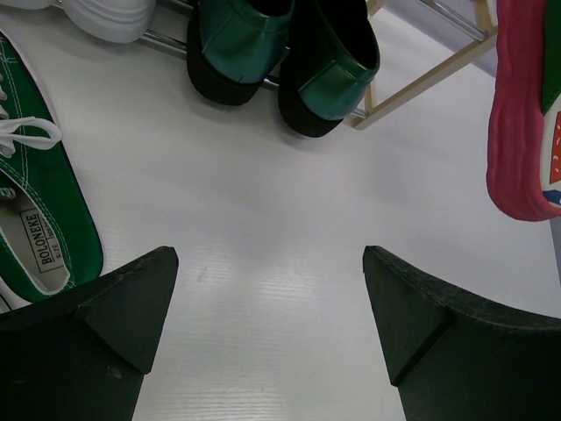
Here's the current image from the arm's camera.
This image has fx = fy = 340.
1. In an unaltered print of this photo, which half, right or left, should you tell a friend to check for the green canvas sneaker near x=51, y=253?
Left.
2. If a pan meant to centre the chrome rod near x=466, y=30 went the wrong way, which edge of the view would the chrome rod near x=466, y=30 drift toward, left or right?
Right.
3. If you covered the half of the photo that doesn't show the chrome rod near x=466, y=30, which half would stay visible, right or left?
Right.
